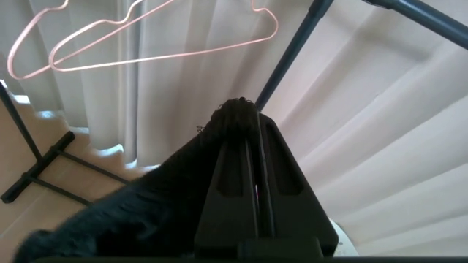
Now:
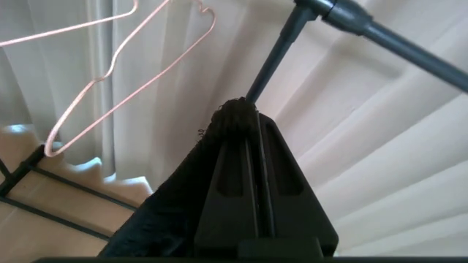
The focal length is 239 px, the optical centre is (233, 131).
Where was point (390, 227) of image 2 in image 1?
[411, 221]
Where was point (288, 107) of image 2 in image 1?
[310, 94]
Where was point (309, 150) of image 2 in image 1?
[330, 138]
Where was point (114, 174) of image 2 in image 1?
[135, 161]
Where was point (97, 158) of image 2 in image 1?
[120, 145]
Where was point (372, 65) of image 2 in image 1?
[399, 48]
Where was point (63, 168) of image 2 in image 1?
[88, 153]
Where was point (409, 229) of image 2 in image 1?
[433, 223]
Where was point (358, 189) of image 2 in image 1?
[379, 180]
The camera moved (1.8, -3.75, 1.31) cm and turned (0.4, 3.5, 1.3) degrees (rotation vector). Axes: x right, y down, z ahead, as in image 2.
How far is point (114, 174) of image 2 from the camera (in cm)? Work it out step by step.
Same point in image 1: (135, 161)
Lens distortion: small
Corrected for the turn = (135, 161) rotated by (-0.4, -3.5, -1.3) degrees = (118, 166)
Parallax in y = 166 - 174 = -8 px, too small to triangulate
Estimated depth: about 116.3 cm
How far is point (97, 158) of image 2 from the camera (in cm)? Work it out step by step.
Same point in image 1: (120, 145)
Lens distortion: small
Corrected for the turn = (120, 145) rotated by (-0.4, -3.5, -1.3) degrees = (102, 150)
Parallax in y = 150 - 158 = -8 px, too small to triangulate
Estimated depth: about 116.3 cm
